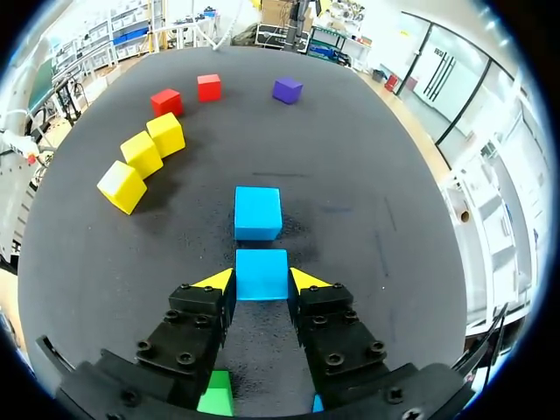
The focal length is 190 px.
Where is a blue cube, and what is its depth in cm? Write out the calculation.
Pixel: (261, 274)
Edges: (235, 275), (288, 275)
Span in pixels = 288 - 235 = 53 px
Physical span ≈ 2.9 cm
Depth = focal length * physical span / span in pixels = 190 * 2.9 / 53 = 10.4 cm
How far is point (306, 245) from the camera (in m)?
0.144
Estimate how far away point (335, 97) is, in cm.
28.8
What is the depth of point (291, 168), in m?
0.180
